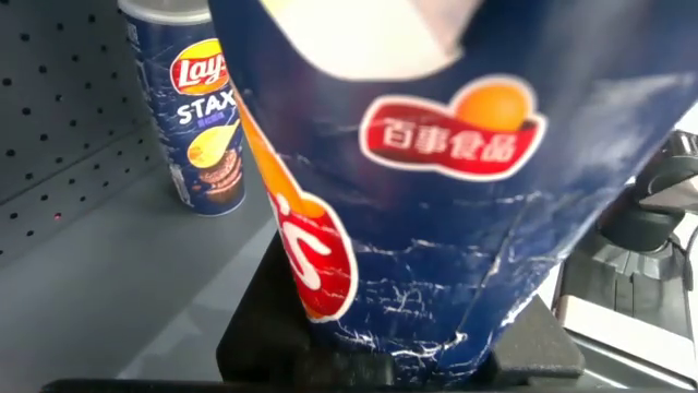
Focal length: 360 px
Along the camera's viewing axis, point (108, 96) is 323 millimetres out.
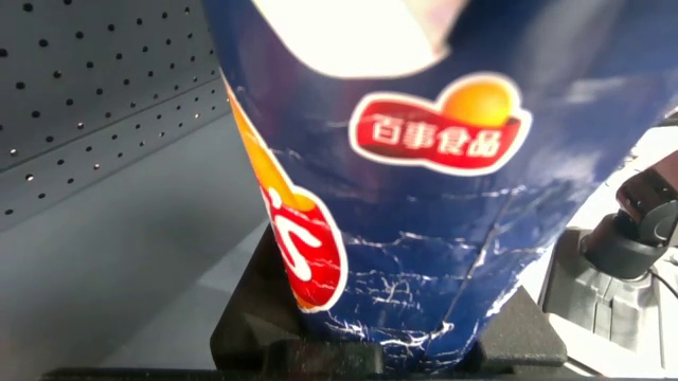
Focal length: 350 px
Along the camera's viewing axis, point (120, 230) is 313 millimetres out.
